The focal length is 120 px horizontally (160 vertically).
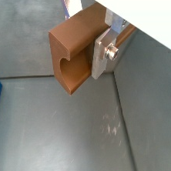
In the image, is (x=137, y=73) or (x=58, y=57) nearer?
(x=58, y=57)

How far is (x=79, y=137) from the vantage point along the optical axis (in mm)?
285

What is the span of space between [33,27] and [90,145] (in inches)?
10.99

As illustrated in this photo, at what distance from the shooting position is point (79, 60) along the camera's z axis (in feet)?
0.441

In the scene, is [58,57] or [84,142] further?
[84,142]

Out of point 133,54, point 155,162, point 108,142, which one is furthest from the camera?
point 133,54

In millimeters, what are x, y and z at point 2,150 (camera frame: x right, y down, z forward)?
(-187, 110, 261)

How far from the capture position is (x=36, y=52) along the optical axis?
340 mm

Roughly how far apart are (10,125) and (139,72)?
0.338 meters

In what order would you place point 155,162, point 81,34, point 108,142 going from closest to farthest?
point 81,34, point 155,162, point 108,142

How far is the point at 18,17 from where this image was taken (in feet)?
1.052

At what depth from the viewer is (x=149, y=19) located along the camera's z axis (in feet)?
0.234

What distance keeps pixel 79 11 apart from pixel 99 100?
235mm

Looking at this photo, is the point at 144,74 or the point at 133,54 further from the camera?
the point at 133,54

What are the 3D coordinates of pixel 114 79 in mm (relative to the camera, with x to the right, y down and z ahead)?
(87, -13, 369)

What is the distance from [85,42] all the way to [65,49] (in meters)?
0.018

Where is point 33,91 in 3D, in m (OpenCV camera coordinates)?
(-0.147, 0.014, 0.334)

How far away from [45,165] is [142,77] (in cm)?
27.2

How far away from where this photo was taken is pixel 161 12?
66 mm

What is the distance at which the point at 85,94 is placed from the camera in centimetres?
34.1

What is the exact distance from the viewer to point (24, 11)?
32.0 centimetres

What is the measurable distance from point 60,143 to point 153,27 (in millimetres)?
259

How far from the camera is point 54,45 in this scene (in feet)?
0.348
